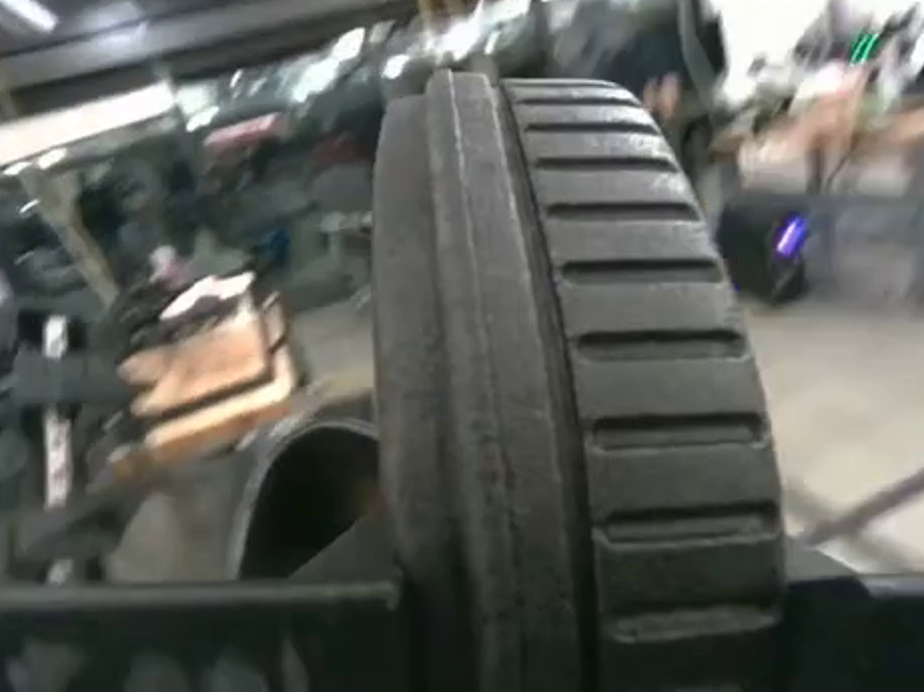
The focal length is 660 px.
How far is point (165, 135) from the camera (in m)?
4.430
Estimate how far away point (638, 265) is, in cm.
6.9
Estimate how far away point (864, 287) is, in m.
3.302
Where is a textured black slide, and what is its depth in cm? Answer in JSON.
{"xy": [584, 490], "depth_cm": 6.0}
